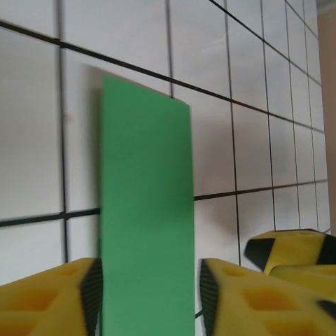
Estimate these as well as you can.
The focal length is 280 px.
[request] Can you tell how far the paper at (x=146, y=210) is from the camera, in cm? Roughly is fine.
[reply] 20
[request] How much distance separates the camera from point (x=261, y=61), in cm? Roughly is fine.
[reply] 38
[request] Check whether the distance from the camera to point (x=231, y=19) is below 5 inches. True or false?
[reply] False.
